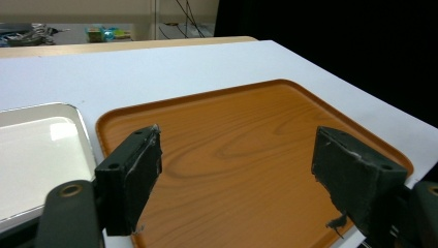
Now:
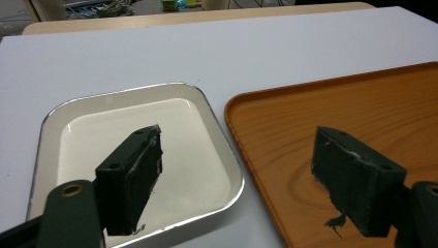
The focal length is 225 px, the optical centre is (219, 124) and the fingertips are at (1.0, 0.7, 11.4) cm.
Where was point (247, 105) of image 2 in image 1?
[121, 119]
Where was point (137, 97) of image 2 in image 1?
[13, 117]
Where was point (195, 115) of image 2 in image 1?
[71, 130]
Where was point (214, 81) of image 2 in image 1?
[96, 101]
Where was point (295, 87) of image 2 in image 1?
[167, 101]
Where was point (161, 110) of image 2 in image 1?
[37, 127]
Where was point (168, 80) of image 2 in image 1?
[49, 101]
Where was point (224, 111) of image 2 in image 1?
[96, 124]
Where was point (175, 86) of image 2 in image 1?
[52, 106]
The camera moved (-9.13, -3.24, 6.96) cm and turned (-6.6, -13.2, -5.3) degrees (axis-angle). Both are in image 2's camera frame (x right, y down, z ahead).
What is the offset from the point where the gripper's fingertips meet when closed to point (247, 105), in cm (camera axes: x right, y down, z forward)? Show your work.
Same point in image 1: (121, 119)
Lens distortion: small
Corrected for the turn = (121, 119) rotated by (6.6, 13.2, 5.3) degrees = (179, 88)
Parallax in x = 179 - 247 = -68 px
Pixels from centre = 179 - 219 = -40 px
Depth = (focal length * move right - pixels from centre * move ahead) / parallax = (225 * (-9.13) - (-40) * 6.96) / (-68) = (-2054.25 - (-278.4)) / (-68) = -1775.85 / (-68) = 26.1 cm
Right of the camera = (x - centre x) * depth / focal length = (247 - 219) * 26.1 / 225 = 3.2 cm
Down from the camera = (y - centre y) * depth / focal length = (105 - 124) * 26.1 / 225 = -2.2 cm
Offset = (right, down, depth) - fingertips = (3.2, -2.2, 26.1) - (1.0, 0.7, 11.4) = (2.2, -2.9, 14.7) cm
Between the fingers? no
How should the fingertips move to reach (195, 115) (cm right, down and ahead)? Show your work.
Same point in image 1: (71, 130)
Lens distortion: small
Corrected for the turn = (71, 130) rotated by (6.6, 13.2, 5.3) degrees = (137, 95)
Parallax in x = 137 - 195 = -58 px
Pixels from centre = 137 - 219 = -82 px
Depth = (focal length * move right - pixels from centre * move ahead) / parallax = (225 * (-9.13) - (-82) * 6.96) / (-58) = (-2054.25 - (-570.72)) / (-58) = -1483.53 / (-58) = 25.6 cm
Right of the camera = (x - centre x) * depth / focal length = (195 - 219) * 25.6 / 225 = -2.7 cm
Down from the camera = (y - centre y) * depth / focal length = (115 - 124) * 25.6 / 225 = -1.0 cm
Offset = (right, down, depth) - fingertips = (-2.7, -1.0, 25.6) - (1.0, 0.7, 11.4) = (-3.7, -1.7, 14.2) cm
Between the fingers? no
